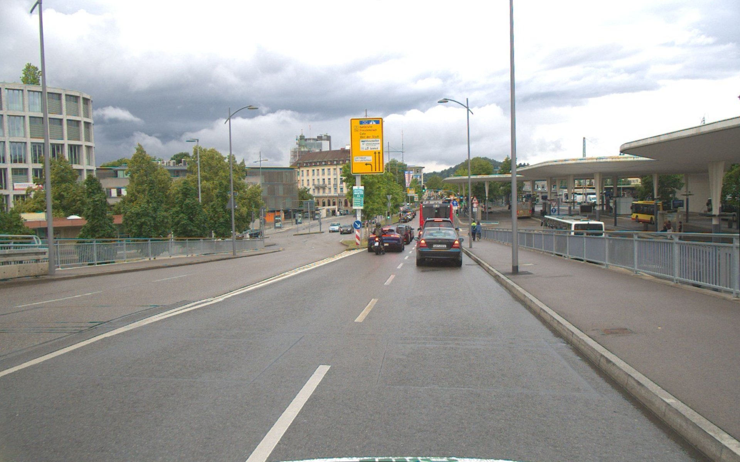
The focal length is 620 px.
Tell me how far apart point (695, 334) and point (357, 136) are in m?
36.7

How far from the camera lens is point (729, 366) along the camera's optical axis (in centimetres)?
593

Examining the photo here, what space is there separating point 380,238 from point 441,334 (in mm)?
23399

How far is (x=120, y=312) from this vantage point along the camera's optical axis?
404 inches

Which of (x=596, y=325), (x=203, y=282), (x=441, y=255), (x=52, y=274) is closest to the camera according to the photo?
(x=596, y=325)

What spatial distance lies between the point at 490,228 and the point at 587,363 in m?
45.7

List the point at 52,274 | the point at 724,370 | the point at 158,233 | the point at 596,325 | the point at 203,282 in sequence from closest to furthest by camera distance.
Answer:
the point at 724,370 → the point at 596,325 → the point at 203,282 → the point at 52,274 → the point at 158,233

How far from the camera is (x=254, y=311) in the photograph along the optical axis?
10502 mm

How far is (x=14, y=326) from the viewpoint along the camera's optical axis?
29.4 ft

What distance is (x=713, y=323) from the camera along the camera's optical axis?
7964mm

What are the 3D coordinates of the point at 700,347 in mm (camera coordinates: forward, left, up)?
(6699, -3488, -1231)

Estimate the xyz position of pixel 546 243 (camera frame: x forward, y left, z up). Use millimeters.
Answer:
(26742, -7339, -647)

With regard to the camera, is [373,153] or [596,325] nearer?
[596,325]

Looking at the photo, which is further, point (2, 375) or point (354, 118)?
point (354, 118)

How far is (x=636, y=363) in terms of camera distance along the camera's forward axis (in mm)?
6245

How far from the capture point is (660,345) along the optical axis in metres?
7.00

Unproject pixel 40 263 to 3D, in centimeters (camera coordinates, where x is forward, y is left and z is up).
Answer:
(2134, 1149, -117)

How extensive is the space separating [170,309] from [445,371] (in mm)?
6061

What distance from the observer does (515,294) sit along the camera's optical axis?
13964 millimetres

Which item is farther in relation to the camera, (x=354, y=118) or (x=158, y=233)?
(x=354, y=118)

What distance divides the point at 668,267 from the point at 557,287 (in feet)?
7.64

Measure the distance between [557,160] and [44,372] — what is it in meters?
50.3

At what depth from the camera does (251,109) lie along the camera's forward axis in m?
37.2
